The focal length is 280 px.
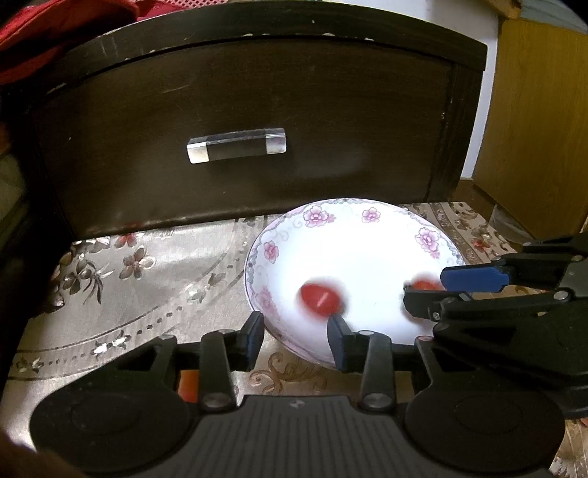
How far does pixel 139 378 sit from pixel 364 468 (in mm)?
62

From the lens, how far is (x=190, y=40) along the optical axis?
161 millimetres

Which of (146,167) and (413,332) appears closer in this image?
(413,332)

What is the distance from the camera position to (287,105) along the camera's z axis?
22.1 centimetres

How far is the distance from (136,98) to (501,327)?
11.66 inches

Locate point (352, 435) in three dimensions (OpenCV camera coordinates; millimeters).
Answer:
(12, 38, 48)

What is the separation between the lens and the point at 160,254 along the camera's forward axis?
25.6 centimetres

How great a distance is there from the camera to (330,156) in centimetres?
26.2

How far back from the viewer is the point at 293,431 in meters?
0.050

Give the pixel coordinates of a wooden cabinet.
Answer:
(540, 128)

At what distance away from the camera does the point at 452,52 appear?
7.31 inches

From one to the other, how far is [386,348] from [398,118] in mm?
240

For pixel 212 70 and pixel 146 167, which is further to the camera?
pixel 146 167

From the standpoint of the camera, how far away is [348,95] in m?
0.220

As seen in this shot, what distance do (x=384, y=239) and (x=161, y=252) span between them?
22.4 centimetres

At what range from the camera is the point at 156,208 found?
266 mm

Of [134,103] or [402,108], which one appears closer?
[134,103]

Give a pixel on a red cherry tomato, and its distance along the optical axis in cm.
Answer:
(321, 299), 19.9 cm

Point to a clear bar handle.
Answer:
[237, 145]

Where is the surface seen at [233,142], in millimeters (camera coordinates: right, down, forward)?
(-55, -98, 220)
